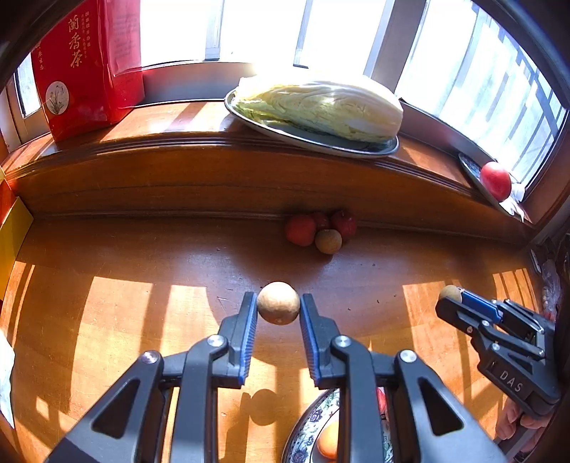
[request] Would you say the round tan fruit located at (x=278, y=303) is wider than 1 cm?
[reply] yep
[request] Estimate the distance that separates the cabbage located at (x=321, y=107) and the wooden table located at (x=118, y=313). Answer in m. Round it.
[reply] It's about 0.25 m.
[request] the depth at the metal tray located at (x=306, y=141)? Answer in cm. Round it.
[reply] 13 cm, roughly.
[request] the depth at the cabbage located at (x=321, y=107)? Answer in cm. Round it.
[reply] 15 cm, roughly.
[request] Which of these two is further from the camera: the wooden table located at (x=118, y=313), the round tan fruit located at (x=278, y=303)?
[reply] That would be the wooden table.
